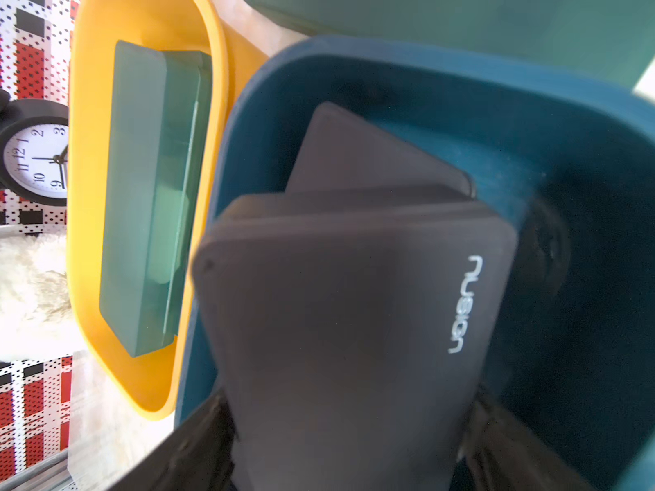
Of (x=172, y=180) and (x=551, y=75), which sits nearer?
(x=551, y=75)

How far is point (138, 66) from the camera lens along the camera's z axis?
0.171 metres

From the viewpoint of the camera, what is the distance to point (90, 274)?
248mm

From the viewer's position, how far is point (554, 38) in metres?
0.087

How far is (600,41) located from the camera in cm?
8.0

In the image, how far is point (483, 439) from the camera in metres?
0.076

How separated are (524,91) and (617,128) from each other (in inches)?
0.89

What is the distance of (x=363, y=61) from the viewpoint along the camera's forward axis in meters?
0.089

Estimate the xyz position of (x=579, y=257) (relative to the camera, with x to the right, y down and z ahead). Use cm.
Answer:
(10.2, 0.4, 10.5)

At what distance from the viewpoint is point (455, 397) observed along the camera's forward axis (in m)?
0.072

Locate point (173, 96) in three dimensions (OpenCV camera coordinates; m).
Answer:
(-0.086, -0.079, 0.162)

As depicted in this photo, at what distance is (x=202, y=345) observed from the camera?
153 millimetres

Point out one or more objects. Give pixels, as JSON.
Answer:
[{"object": "dark blue tub", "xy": [653, 213]}]

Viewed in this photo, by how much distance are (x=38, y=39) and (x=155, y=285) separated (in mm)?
368

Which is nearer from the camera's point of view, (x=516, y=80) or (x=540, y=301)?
(x=516, y=80)

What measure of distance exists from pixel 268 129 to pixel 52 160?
291 millimetres

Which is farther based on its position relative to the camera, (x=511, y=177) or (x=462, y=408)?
(x=511, y=177)

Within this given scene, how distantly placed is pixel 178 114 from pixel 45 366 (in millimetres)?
570
